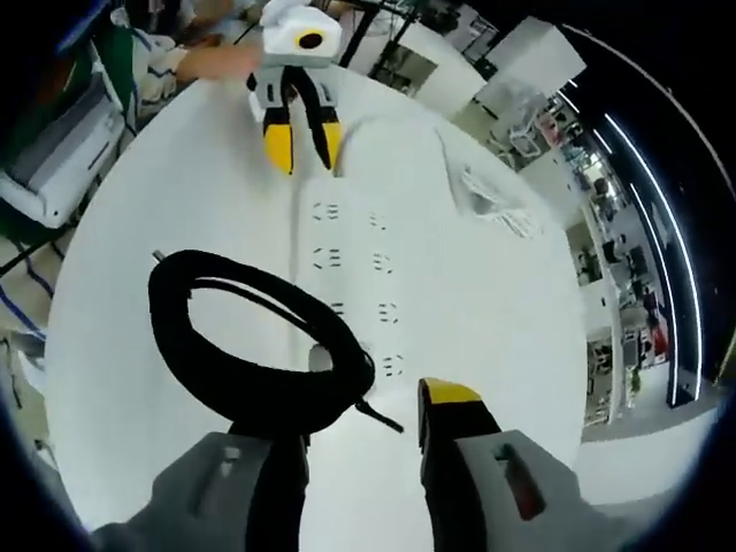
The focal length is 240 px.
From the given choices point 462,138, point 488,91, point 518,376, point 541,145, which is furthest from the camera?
point 488,91

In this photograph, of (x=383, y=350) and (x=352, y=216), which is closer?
(x=383, y=350)

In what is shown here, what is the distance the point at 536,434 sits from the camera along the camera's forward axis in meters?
0.30

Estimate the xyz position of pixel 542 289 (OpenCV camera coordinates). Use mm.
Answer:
(392, 29, 438)

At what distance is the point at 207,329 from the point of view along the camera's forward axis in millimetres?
163

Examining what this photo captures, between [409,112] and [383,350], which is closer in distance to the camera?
[383,350]

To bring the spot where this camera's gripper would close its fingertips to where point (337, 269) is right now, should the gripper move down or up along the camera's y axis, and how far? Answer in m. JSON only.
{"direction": "up", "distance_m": 0.061}

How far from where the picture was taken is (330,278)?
224 mm

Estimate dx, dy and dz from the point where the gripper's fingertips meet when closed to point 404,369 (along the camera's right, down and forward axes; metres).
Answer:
(0.027, 0.037, 0.098)

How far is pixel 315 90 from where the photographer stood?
7.85 inches

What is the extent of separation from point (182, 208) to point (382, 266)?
0.21 m

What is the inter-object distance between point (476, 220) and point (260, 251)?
33.6 centimetres

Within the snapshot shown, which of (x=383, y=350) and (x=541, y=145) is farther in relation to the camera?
(x=541, y=145)

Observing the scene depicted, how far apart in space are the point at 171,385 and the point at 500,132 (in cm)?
366.3

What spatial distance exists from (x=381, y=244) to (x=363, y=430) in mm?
189

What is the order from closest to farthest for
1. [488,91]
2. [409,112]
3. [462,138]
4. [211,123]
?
1. [211,123]
2. [409,112]
3. [462,138]
4. [488,91]

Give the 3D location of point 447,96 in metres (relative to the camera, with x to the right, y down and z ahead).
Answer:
(0.652, -1.420, 1.459)

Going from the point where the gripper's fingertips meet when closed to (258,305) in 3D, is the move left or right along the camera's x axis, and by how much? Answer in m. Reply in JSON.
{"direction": "left", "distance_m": 0.101}

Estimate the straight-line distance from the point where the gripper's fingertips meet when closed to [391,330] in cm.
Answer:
10.5

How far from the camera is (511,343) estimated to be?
0.32 metres

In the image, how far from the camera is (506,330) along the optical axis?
0.33 meters

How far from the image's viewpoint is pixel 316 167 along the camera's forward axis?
10.23 inches

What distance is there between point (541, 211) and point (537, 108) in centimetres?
295.8

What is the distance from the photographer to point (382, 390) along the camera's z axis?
0.21 metres

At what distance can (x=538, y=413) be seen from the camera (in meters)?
0.32

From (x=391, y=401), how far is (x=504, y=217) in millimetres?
387

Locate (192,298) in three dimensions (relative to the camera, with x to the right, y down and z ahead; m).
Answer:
(-0.141, 0.018, 0.164)
